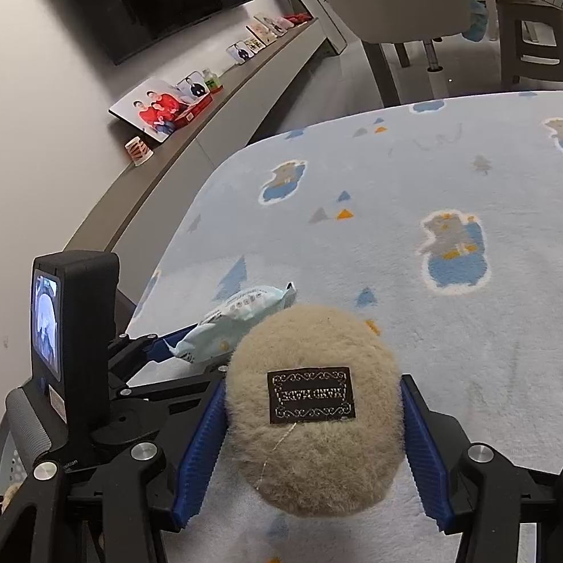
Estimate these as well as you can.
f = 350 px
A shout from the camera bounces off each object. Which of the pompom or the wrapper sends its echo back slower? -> the wrapper
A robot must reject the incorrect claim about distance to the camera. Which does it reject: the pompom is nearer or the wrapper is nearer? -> the wrapper is nearer
